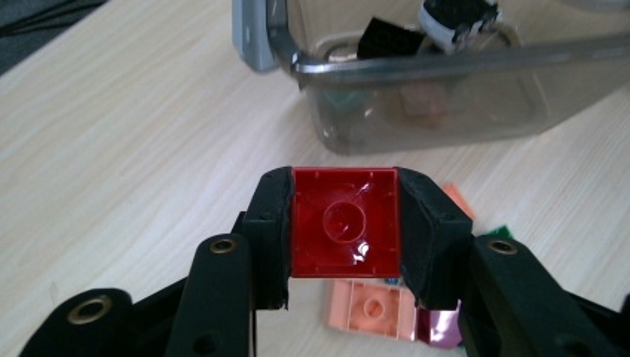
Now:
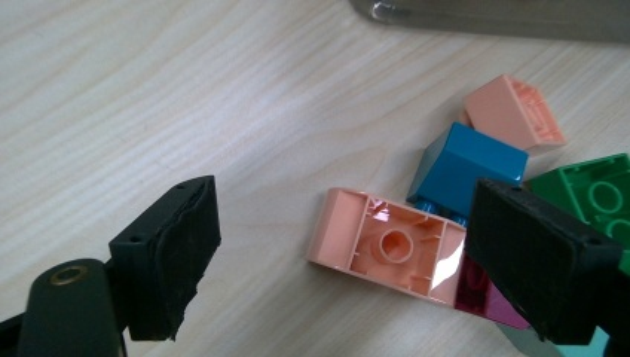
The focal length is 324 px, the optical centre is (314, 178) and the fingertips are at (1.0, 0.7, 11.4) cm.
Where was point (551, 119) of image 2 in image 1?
[464, 203]
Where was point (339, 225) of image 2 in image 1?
[338, 301]
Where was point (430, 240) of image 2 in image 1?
[394, 301]
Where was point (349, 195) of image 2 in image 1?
[342, 282]
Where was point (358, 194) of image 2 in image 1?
[346, 280]
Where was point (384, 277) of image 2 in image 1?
[370, 329]
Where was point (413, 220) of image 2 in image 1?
[382, 291]
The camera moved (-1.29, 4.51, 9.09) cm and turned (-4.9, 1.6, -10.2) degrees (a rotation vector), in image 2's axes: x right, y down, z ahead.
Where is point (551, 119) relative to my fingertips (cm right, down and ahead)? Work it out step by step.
Match in image 1: (464, 203)
Lens distortion: small
Corrected for the turn = (464, 203) rotated by (4.9, -1.6, 10.2) degrees = (448, 200)
Disparity in x = 448 - 551 = -103 px
Pixels from centre = 448 - 314 = 134 px
Depth = (focal length * move right - pixels from centre * move ahead) / disparity = (324 * (-1.29) - 134 * 9.09) / (-103) = (-417.96 - 1218.06) / (-103) = -1636.02 / (-103) = 15.9 cm
Right of the camera ~ 11.8 cm
Down from the camera ~ -2.9 cm
From the fingertips = (right, down, depth) - fingertips = (11.8, -2.9, 15.9) - (1.0, 0.7, 11.4) = (10.8, -3.6, 4.5) cm
Would the fingertips close on that exact spot? no
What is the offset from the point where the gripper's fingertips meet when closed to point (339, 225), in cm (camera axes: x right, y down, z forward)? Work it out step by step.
Match in image 1: (338, 301)
Lens distortion: small
Corrected for the turn = (338, 301) rotated by (4.9, -1.6, 10.2) degrees = (309, 272)
Disparity in y = 272 - 225 = 47 px
Pixels from centre = 272 - 178 = 94 px
Depth = (focal length * move down - pixels from centre * move ahead) / disparity = (324 * 4.51 - 94 * 9.09) / 47 = (1461.24 - 854.46) / 47 = 606.78 / 47 = 12.9 cm
Right of the camera = (x - centre x) * depth / focal length = (339 - 314) * 12.9 / 324 = 1.0 cm
Down from the camera = (y - centre y) * depth / focal length = (225 - 178) * 12.9 / 324 = 1.9 cm
From the fingertips = (right, down, depth) - fingertips = (1.0, 1.9, 12.9) - (1.0, 0.7, 11.4) = (0.0, 1.2, 1.5) cm
Would the fingertips close on that exact spot? maybe
